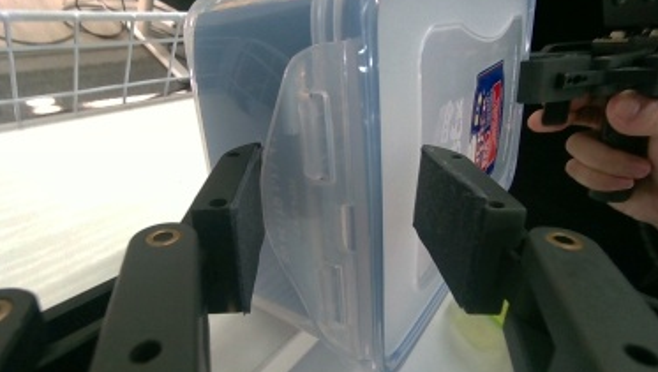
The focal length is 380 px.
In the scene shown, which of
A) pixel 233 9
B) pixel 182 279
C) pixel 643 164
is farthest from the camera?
pixel 643 164

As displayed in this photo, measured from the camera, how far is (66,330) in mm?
66

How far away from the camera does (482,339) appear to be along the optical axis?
478 mm

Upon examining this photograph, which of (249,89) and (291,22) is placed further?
(249,89)

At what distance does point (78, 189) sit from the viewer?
379 mm

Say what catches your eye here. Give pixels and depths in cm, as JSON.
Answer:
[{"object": "container", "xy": [366, 150], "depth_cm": 11.1}]

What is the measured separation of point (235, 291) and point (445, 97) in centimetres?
13.7

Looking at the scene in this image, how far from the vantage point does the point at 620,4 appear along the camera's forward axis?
25.9 cm

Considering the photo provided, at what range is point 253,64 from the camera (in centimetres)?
13.8

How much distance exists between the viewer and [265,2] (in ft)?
0.406

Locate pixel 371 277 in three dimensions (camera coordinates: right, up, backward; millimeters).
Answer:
(14, -31, -132)

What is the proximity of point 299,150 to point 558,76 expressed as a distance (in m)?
0.168

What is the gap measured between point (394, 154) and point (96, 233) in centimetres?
33.2

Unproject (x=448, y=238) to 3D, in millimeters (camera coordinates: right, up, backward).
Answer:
(30, -13, -96)

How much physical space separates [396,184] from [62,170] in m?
0.391

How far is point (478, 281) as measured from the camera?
0.086 metres

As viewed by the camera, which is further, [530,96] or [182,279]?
[530,96]

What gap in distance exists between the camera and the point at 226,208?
0.079 metres
